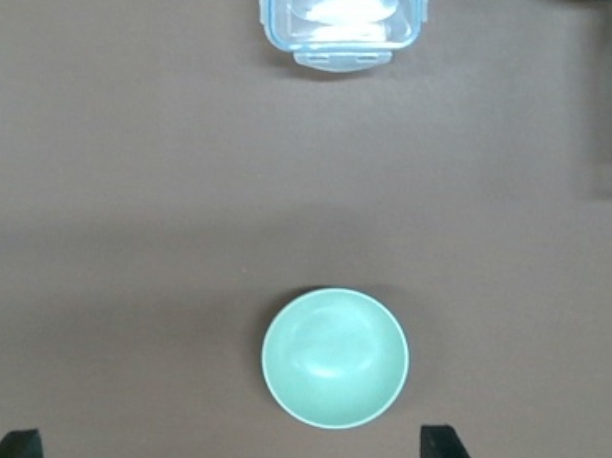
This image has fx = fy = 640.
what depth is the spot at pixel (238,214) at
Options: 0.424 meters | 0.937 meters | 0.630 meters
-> 0.630 meters
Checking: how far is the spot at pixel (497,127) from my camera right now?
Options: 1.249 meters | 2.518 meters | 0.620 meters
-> 0.620 meters
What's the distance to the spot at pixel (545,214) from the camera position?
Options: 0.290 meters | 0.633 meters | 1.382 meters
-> 0.633 meters
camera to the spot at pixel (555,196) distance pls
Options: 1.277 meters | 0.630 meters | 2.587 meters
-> 0.630 meters
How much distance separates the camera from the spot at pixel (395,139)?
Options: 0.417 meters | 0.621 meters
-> 0.621 meters
